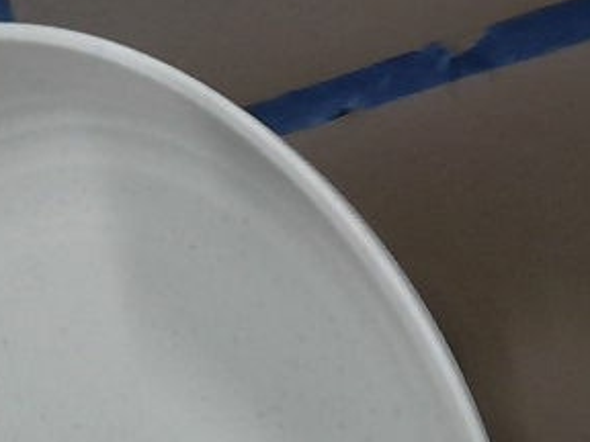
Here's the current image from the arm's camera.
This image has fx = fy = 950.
I'd like the distance from the camera to the surface at (146, 179).
approximately 19.8 cm
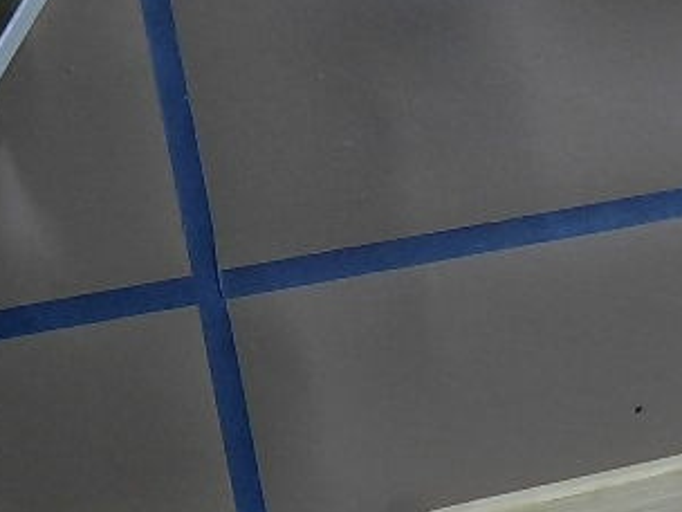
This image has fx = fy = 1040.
I'd like the distance from the camera to the surface at (535, 299).
approximately 35.1 cm
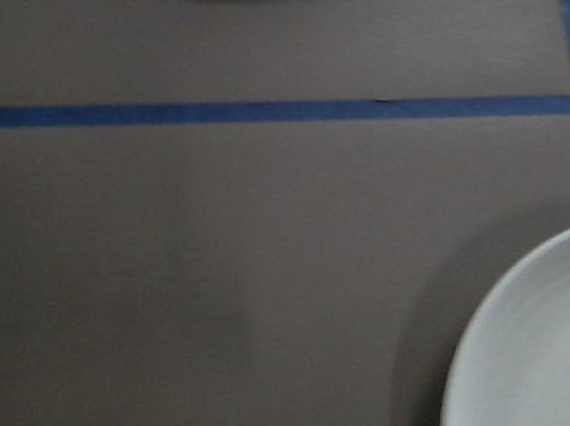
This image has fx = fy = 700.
I'd like the distance from the camera to the surface at (177, 259).
approximately 30.4 cm
